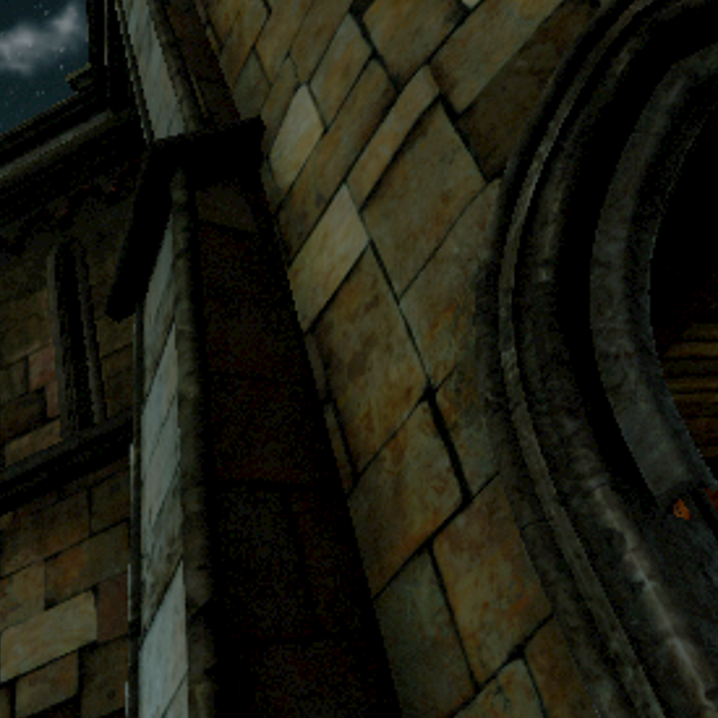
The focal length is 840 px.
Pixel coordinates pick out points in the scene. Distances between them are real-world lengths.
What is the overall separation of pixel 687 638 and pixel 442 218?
1.67 metres

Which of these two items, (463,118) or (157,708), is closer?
(157,708)

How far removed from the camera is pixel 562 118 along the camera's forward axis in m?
2.59

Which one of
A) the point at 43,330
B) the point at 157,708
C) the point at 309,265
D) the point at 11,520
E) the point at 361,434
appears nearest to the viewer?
the point at 157,708

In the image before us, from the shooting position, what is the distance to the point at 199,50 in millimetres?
5384

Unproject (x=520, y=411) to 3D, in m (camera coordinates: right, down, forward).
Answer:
(0.43, 0.15, 2.27)

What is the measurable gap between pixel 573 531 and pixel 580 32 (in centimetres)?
154

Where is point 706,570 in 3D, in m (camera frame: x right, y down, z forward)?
(0.86, 0.53, 2.09)

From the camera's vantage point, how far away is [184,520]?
255 centimetres

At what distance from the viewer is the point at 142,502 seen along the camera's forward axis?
11.3ft

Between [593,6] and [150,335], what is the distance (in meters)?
2.36

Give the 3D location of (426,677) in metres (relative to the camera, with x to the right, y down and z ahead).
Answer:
(0.19, 0.93, 2.39)

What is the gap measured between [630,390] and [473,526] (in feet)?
1.90

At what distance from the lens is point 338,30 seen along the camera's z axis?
4.12 metres

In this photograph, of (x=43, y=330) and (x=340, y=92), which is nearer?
(x=340, y=92)

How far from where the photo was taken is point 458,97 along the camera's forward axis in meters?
3.11

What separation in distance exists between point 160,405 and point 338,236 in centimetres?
103

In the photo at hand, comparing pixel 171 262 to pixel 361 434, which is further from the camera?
pixel 171 262

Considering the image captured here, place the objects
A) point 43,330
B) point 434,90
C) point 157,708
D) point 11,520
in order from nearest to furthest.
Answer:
1. point 157,708
2. point 434,90
3. point 11,520
4. point 43,330

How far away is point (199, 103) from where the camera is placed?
15.8 ft

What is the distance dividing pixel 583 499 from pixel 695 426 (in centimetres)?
588

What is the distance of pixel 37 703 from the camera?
4795mm

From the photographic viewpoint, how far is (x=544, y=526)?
2061 mm
